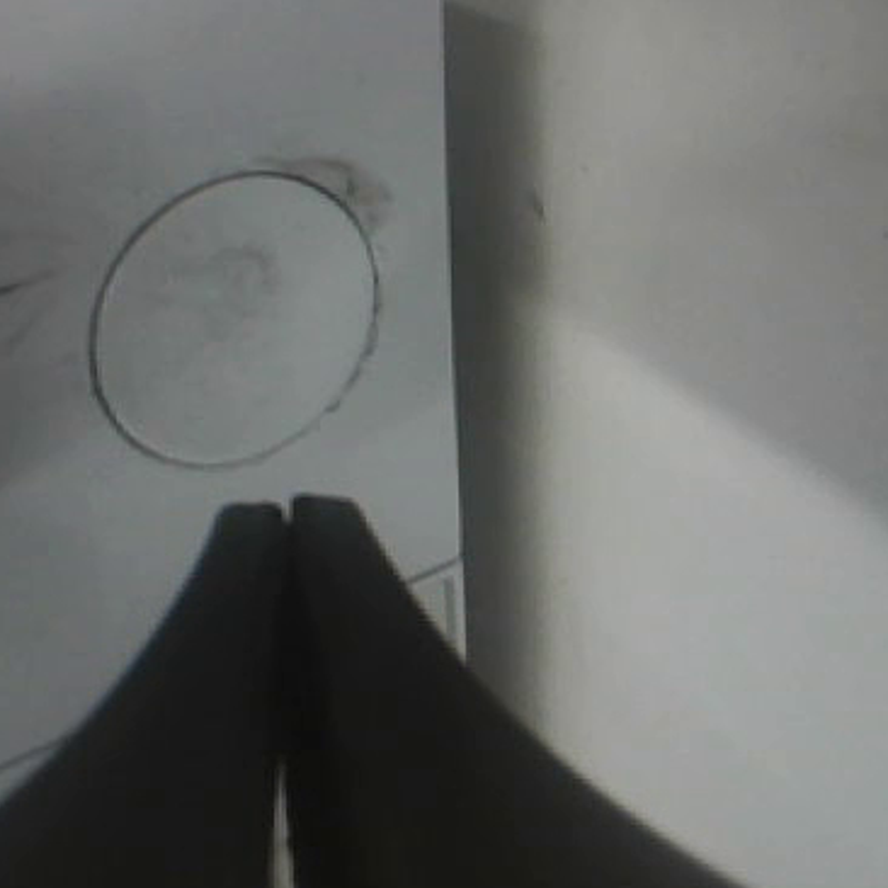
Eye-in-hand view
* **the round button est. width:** 0.035 m.
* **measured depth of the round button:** 0.135 m.
